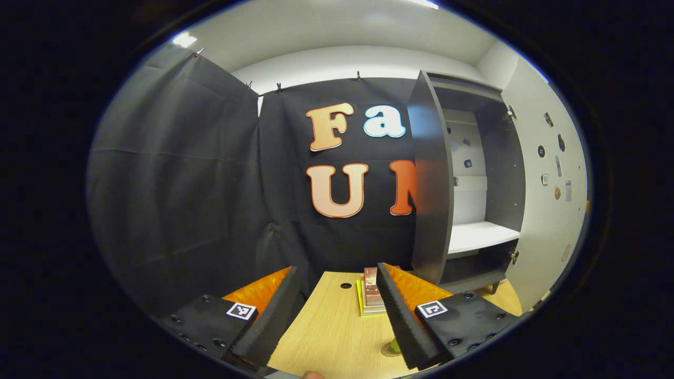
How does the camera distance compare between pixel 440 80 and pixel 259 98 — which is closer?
pixel 440 80

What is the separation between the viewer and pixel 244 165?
83.2cm

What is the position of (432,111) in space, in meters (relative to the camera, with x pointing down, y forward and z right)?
(-0.276, 0.398, 0.289)

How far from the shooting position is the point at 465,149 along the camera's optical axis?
0.63 metres

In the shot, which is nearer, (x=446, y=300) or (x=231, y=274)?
(x=446, y=300)

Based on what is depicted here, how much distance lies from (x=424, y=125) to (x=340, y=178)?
0.56 metres

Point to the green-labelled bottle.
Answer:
[395, 343]

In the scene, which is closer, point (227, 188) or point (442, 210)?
point (442, 210)

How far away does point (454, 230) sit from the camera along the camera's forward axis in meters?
0.55

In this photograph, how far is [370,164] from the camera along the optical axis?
0.90 meters

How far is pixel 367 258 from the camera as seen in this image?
0.92 metres

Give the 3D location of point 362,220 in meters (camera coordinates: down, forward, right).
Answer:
(0.184, 0.915, 0.140)

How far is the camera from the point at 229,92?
25.89 inches

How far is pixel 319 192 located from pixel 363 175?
0.28 meters

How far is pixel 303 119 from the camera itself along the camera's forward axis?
0.98 metres

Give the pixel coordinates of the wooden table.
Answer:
(331, 331)

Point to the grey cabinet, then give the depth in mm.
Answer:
(464, 185), 616 mm

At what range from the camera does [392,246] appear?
0.88m

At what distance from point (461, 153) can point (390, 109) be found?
516mm

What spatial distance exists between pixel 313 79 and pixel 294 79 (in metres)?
0.17
